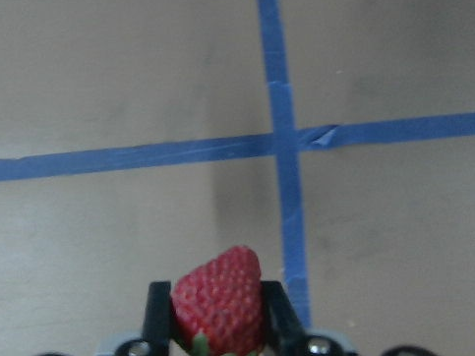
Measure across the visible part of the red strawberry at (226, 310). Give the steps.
True size ≈ 2.6 cm
Edge pixels: (175, 314), (261, 309)
Size in the image = √((261 − 175)² + (314 − 309)²) = 86 px
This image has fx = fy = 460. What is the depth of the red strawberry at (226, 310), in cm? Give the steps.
Depth = focal length × true size / size in the image = 460 × 2.6 / 86 = 13.9 cm
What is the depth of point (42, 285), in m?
0.207
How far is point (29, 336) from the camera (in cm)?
20.9
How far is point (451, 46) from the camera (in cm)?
19.7
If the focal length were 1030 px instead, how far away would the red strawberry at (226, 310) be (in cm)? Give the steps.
Depth = focal length × true size / size in the image = 1030 × 2.6 / 86 = 31.1 cm
